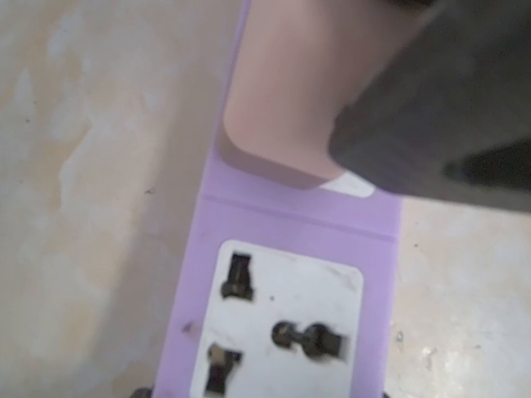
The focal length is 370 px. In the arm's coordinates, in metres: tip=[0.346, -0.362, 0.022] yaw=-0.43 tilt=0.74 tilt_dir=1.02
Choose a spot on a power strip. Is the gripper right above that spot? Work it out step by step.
Power strip: at (278, 219)
Going straight down, the gripper lands at: (241, 388)
Gap right in the picture ≈ 0.005 m
Gap up in the picture ≈ 0.035 m
Picture right, in the arm's axes = (cos(yaw), sin(yaw)) = (cos(-0.43), sin(-0.43)) = (0.909, -0.417)
Picture up, in the arm's axes = (-sin(yaw), cos(yaw)) = (0.417, 0.909)
Move = gap right * picture right + gap up * picture up = 0.005 * (0.909, -0.417) + 0.035 * (0.417, 0.909) = (0.019, 0.030) m
New position = tip + move = (0.346, -0.362) + (0.019, 0.030) = (0.365, -0.332) m
Length of the move = sqrt(0.019^2 + 0.030^2) = 0.036 m
Lined up (within 0.02 m)? 0.036 >= 0.02, so no
